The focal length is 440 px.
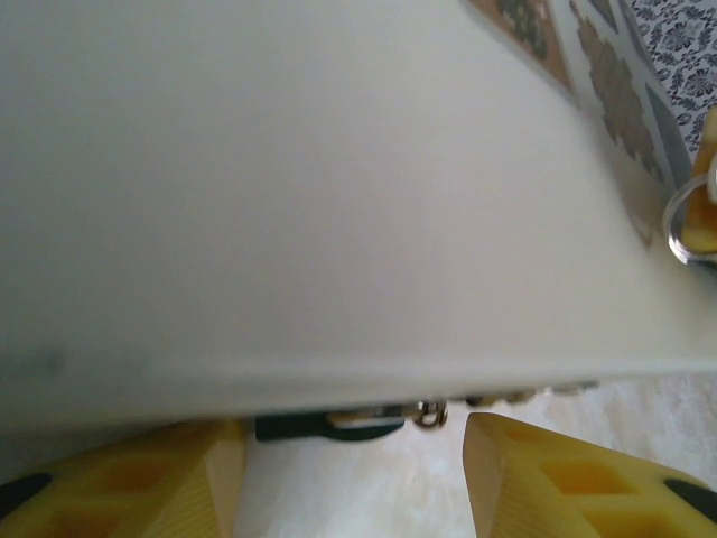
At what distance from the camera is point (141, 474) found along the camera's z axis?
0.234 ft

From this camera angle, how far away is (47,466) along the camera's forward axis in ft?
0.220

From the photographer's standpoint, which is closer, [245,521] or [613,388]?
[245,521]

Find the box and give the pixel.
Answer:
[336,168]

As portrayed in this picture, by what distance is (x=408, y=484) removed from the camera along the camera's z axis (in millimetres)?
136

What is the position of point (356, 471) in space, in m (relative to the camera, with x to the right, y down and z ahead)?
(0.002, 0.057, 0.126)

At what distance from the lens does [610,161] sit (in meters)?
0.082

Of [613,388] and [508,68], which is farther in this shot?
[613,388]

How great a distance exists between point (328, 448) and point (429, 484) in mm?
42

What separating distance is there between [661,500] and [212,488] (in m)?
0.067

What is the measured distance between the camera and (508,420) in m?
0.085

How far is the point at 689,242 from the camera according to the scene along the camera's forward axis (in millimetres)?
79

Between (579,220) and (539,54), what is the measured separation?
0.100 ft

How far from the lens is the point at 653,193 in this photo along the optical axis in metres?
0.096

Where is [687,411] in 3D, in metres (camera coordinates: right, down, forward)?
(0.256, 0.106, 0.331)

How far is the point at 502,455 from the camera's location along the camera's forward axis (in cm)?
7.2

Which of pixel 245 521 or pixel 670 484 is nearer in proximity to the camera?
pixel 670 484

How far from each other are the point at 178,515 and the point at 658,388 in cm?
34.8
